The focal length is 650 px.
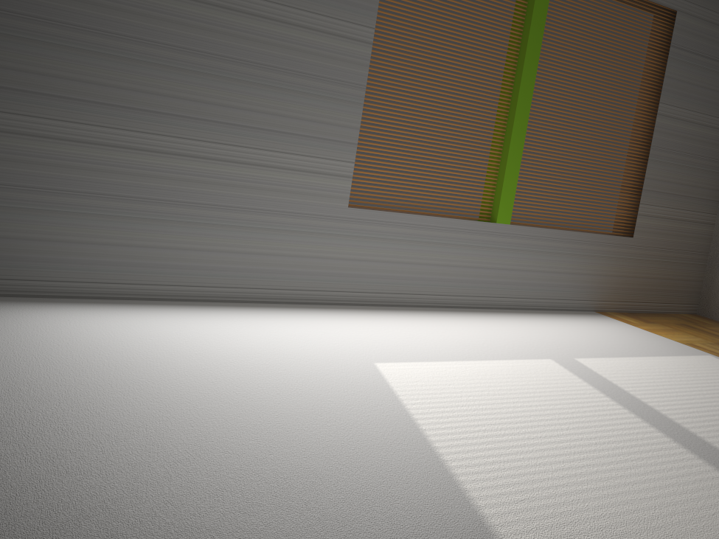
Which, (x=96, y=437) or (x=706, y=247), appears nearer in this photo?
(x=96, y=437)

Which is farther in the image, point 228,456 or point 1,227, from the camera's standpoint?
point 1,227

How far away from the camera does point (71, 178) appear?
11.4 feet

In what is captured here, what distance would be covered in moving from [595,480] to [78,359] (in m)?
2.09

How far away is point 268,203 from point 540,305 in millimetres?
2501

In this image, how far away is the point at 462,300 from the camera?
491cm

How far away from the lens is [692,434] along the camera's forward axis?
304 centimetres

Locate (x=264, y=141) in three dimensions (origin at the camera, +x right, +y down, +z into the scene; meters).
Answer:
(-0.58, -0.78, 3.91)

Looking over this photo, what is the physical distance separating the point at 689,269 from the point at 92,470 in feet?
18.6

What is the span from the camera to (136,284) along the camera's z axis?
3.76m

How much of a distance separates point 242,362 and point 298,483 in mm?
1062

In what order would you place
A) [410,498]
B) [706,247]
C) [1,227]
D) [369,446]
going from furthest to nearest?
[706,247] → [1,227] → [369,446] → [410,498]

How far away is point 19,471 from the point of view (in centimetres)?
188

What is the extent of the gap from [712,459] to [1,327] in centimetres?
315

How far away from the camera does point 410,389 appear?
3.03 m

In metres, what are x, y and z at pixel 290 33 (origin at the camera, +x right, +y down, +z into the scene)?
(-0.41, -1.42, 3.83)

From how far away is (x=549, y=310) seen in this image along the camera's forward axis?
5.36 m

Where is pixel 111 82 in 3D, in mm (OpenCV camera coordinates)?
(-1338, -1010, 3437)

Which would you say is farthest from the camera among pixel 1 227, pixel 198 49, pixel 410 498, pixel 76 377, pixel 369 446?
pixel 198 49

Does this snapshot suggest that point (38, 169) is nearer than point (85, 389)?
No

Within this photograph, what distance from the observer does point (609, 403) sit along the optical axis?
3283 mm

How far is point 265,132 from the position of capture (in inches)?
154

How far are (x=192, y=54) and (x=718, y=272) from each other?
201 inches
